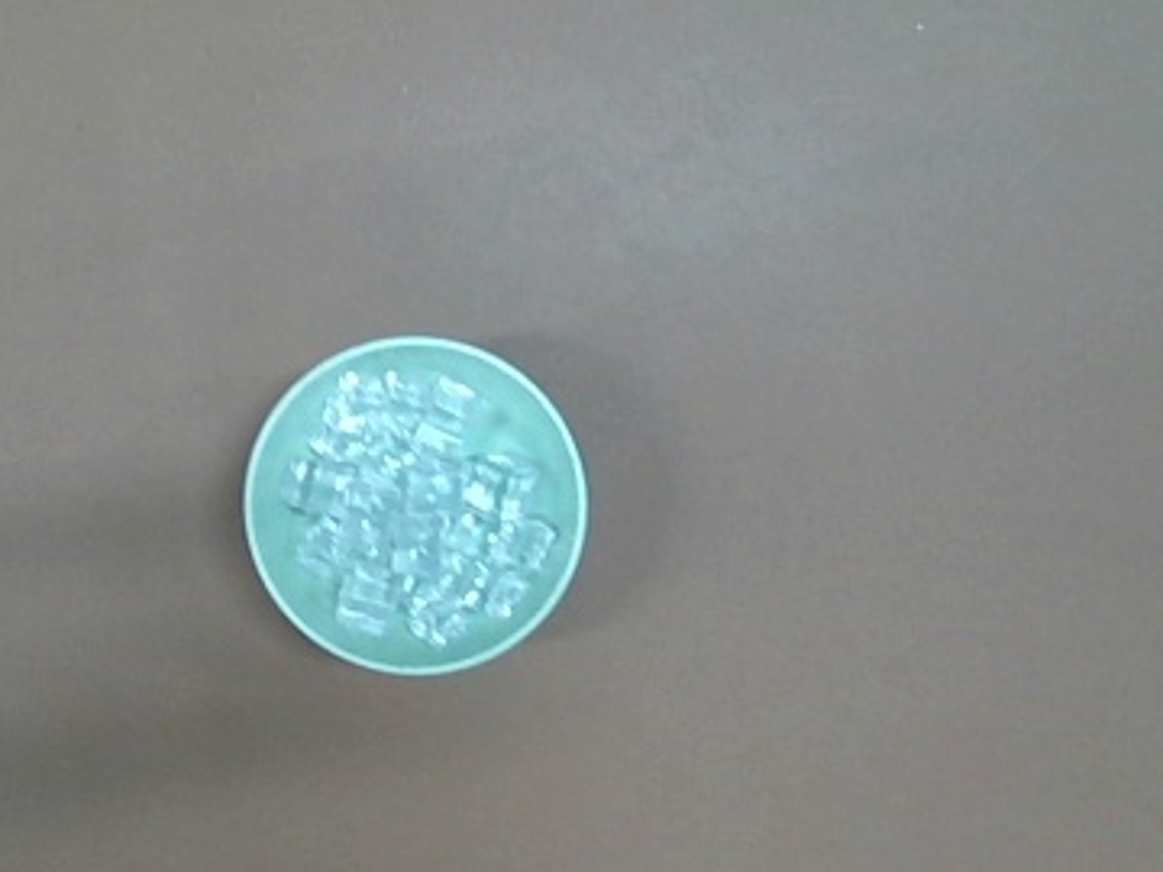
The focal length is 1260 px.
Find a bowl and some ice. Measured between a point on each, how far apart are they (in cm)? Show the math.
Bowl: at (266, 524), depth ≈ 50.3 cm
Ice: at (415, 495), depth ≈ 52.1 cm
Offset in the image plane ≈ 6.0 cm
Depth offset = 52.1 - 50.3 = 1.8 cm
Total distance = √(offset in the image plane² + depth offset²) = √(6.0² + 1.8²) = 6.3 cm
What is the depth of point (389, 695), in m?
0.560
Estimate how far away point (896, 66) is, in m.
0.516
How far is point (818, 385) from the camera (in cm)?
54.0
